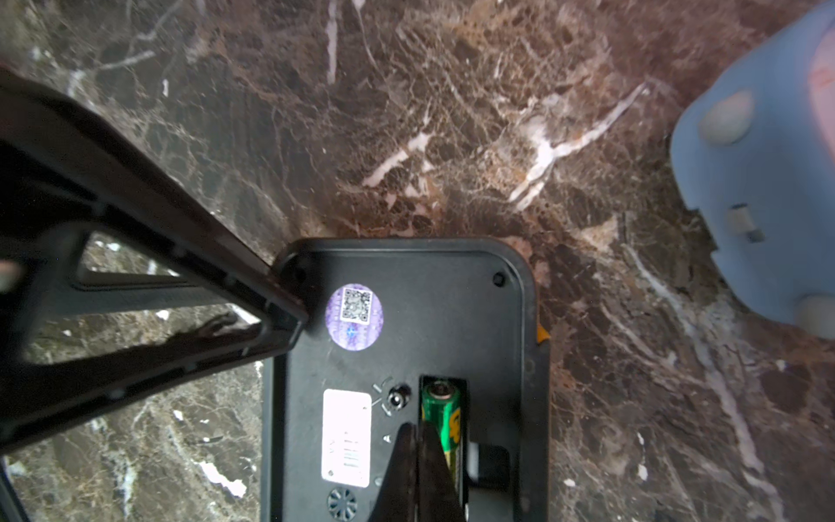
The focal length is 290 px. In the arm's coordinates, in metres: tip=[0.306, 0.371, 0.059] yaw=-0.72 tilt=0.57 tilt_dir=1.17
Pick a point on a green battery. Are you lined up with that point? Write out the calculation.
Green battery: pixel (445, 406)
Where the gripper would land: (420, 423)
Gap right in the image ~ 0.010 m
Gap up in the image ~ 0.007 m
Image right, in the arm's axes = (cos(yaw), sin(yaw)) = (cos(-0.72), sin(-0.72)) = (0.752, -0.659)
Image up, in the arm's axes = (-sin(yaw), cos(yaw)) = (0.659, 0.752)
Move = gap right * image right + gap up * image up = 0.010 * (0.752, -0.659) + 0.007 * (0.659, 0.752) = (0.012, -0.001) m
New position = tip + move = (0.306, 0.371) + (0.012, -0.001) = (0.318, 0.370) m
Distance to move = sqrt(0.012**2 + (-0.001)**2) = 0.012 m
Lined up (within 0.02 m)? 0.012 < 0.02, so yes
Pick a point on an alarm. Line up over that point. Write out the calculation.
Alarm: pixel (429, 308)
Where the gripper would land: (420, 423)
Gap right in the image ~ 0.004 m
Gap up in the image ~ 0.038 m
Image right, in the arm's axes = (cos(yaw), sin(yaw)) = (cos(-0.72), sin(-0.72)) = (0.752, -0.659)
Image up, in the arm's axes = (-sin(yaw), cos(yaw)) = (0.659, 0.752)
Move = gap right * image right + gap up * image up = 0.004 * (0.752, -0.659) + 0.038 * (0.659, 0.752) = (0.028, 0.026) m
New position = tip + move = (0.306, 0.371) + (0.028, 0.026) = (0.334, 0.397) m
Distance to move = sqrt(0.028**2 + 0.026**2) = 0.038 m
Lined up before moving (within 0.02 m)? 0.038 >= 0.02, so no
